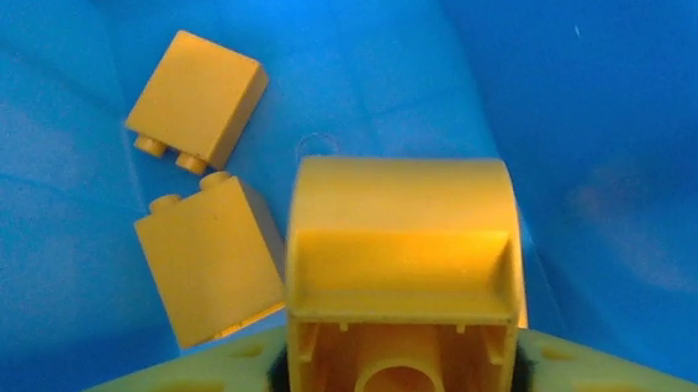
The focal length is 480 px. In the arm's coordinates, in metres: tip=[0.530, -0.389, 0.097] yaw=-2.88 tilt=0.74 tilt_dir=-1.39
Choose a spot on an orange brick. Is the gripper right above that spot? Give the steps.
Orange brick: at (401, 252)
Spot straight below the gripper: (401, 351)
Gap right in the image ≈ -0.002 m
Gap up in the image ≈ 0.016 m
Image right, in the arm's axes = (cos(yaw), sin(yaw)) = (cos(-2.88), sin(-2.88)) = (-0.966, -0.259)
Image up, in the arm's axes = (-sin(yaw), cos(yaw)) = (0.259, -0.966)
Move = gap right · image right + gap up · image up = -0.002 · (-0.966, -0.259) + 0.016 · (0.259, -0.966) = (0.006, -0.015) m
Goal = tip + move = (0.530, -0.389) + (0.006, -0.015) = (0.536, -0.404) m
Length of the move = √(0.006² + (-0.015)²) = 0.016 m
Lined up (within 0.02 m)? 0.016 < 0.02, so yes
